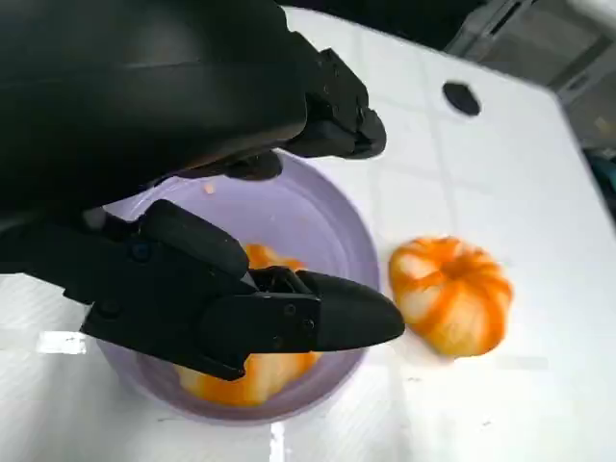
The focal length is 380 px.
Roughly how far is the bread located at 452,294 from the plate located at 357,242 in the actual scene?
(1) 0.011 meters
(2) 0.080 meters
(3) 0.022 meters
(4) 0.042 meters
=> (2)
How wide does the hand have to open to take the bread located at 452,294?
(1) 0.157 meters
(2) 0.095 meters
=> (2)
